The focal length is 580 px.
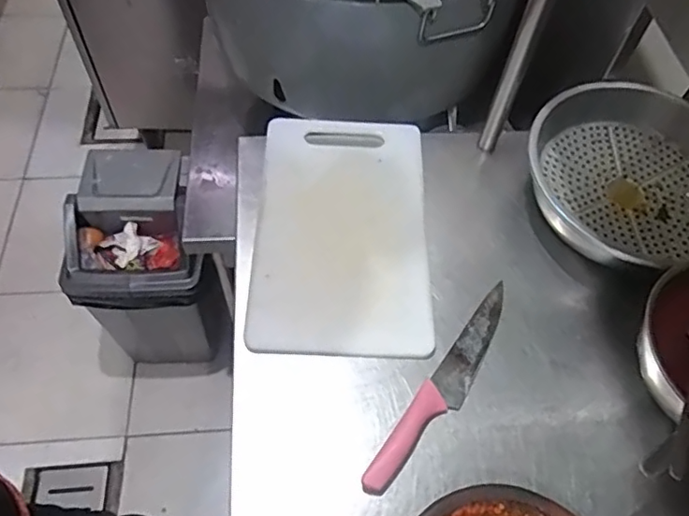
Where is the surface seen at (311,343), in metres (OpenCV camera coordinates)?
(-0.034, 0.088, 0.592)

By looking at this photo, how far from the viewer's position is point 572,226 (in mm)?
669

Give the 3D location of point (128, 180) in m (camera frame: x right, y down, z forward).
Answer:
(-0.405, -0.145, 1.091)

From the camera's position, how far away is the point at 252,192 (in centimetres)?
70.3

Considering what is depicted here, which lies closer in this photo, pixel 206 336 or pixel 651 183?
pixel 651 183

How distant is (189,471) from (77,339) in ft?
1.378

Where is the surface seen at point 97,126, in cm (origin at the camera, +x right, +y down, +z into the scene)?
(-73.6, -39.3, 173.6)

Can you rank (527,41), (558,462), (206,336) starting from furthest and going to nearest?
(206,336) → (527,41) → (558,462)

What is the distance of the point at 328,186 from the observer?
697mm

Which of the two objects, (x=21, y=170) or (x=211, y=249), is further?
(x=21, y=170)

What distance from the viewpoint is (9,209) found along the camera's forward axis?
1647 mm

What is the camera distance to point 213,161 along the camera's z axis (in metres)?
1.038

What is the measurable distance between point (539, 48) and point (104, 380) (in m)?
1.228

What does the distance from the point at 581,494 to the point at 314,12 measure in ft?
2.501

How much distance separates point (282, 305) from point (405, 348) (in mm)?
137

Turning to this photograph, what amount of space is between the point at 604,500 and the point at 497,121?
0.435m

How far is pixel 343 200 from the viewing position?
68.4cm

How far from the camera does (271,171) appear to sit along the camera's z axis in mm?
711

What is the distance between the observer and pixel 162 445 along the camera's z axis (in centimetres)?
131.7

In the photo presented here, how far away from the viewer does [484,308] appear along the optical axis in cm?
62.8

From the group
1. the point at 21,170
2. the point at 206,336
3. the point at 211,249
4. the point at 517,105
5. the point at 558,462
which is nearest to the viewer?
the point at 558,462

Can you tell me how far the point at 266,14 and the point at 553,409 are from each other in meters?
0.750
